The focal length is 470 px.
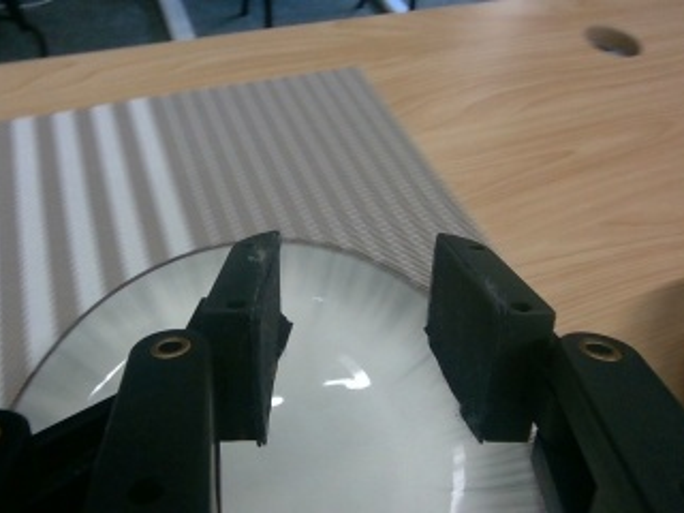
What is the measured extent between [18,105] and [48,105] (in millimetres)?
18

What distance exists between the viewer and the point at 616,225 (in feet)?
0.932

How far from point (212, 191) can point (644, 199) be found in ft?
0.871

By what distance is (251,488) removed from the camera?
0.571 feet

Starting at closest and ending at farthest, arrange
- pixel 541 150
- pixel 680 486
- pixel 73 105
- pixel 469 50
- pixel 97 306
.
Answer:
pixel 680 486, pixel 97 306, pixel 73 105, pixel 541 150, pixel 469 50

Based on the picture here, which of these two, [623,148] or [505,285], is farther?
[623,148]

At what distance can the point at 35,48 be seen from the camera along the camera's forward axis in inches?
51.16

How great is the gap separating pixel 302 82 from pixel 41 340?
9.09 inches

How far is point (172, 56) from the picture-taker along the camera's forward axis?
32.5cm

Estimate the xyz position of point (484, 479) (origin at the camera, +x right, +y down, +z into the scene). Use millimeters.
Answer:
(54, 85, 179)

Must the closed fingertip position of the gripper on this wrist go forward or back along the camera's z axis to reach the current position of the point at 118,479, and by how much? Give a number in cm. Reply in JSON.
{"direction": "back", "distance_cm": 6.7}

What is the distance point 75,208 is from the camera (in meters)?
0.237

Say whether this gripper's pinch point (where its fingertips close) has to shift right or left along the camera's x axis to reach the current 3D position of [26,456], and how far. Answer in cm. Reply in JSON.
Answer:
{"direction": "left", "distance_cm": 4.1}

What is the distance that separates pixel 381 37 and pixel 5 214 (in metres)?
0.295

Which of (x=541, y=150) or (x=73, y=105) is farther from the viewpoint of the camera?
(x=541, y=150)

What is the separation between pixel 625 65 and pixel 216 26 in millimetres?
1368

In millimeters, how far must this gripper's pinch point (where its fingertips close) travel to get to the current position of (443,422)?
108

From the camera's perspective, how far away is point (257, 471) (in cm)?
17.8

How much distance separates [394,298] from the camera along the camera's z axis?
20.2cm

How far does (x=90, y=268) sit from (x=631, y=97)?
0.398 m

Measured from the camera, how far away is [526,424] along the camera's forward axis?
81 mm

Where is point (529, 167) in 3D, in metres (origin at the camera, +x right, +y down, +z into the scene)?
(0.119, -0.057, 0.305)

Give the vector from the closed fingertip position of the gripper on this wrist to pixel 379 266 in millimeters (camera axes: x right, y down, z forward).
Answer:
(13, -4, 89)

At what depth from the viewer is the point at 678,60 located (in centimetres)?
41.0

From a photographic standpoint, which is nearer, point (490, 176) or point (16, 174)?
point (16, 174)

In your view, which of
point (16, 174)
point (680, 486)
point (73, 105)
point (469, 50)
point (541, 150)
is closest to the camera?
point (680, 486)

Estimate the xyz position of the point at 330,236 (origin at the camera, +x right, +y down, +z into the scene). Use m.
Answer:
(-0.007, -0.011, 0.250)
